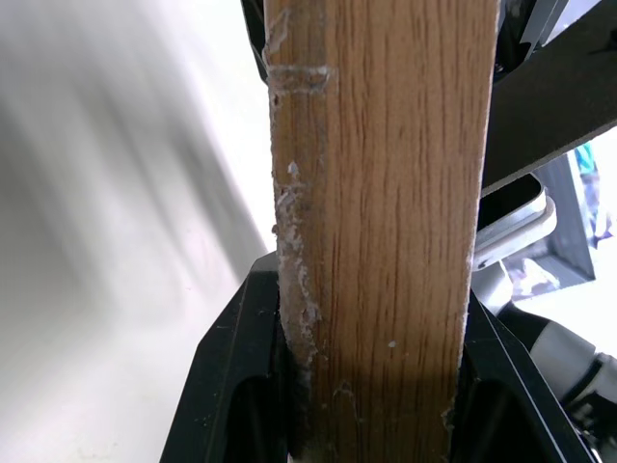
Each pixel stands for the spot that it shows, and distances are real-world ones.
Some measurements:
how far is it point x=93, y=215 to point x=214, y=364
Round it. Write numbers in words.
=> fourteen centimetres
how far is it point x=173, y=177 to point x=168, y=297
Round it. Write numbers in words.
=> eight centimetres
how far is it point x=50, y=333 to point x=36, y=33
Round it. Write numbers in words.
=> fourteen centimetres
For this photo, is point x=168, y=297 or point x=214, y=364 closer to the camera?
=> point x=214, y=364
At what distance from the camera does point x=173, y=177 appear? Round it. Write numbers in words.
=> twenty-four centimetres
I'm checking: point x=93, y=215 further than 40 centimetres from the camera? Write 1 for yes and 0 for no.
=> 0
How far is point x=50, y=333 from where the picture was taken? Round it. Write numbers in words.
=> thirteen centimetres
